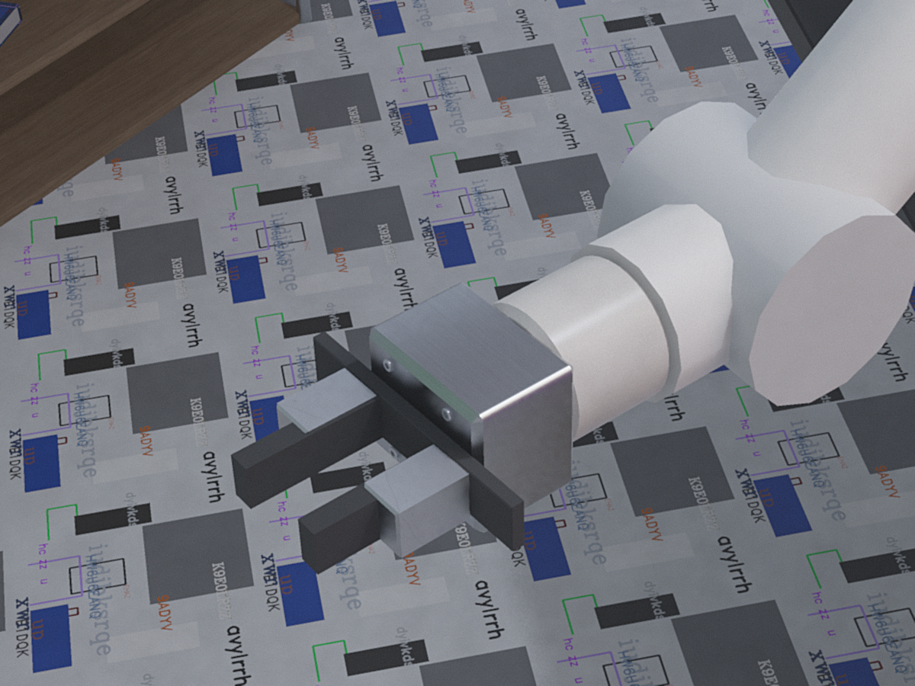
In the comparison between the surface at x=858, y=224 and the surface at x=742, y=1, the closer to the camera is the surface at x=858, y=224.
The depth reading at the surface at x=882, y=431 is 211 centimetres.
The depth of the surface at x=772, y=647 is 191 centimetres.
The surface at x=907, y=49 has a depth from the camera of 78 centimetres.
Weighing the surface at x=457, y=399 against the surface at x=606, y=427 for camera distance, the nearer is the surface at x=457, y=399.
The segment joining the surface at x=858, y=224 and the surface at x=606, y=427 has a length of 137 centimetres.
